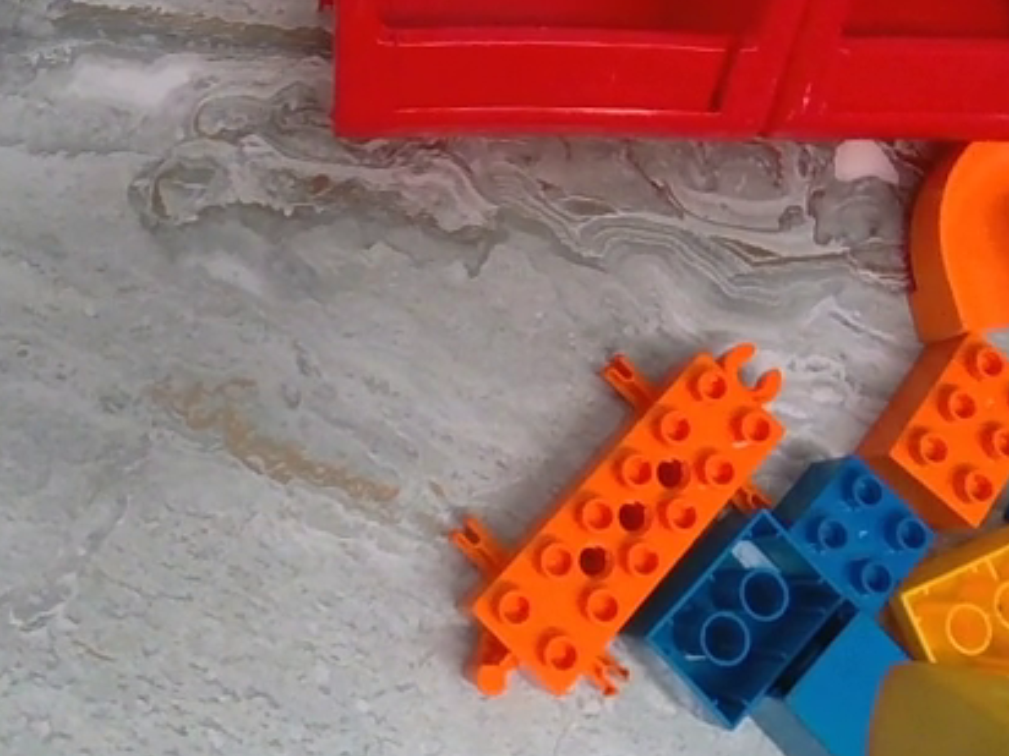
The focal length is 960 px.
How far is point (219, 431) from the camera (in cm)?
25.9
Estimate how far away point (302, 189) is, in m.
0.276
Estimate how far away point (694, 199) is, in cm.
29.2
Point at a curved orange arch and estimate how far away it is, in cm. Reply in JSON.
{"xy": [983, 209], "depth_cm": 28.7}
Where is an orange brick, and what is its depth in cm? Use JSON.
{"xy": [966, 412], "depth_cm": 26.6}
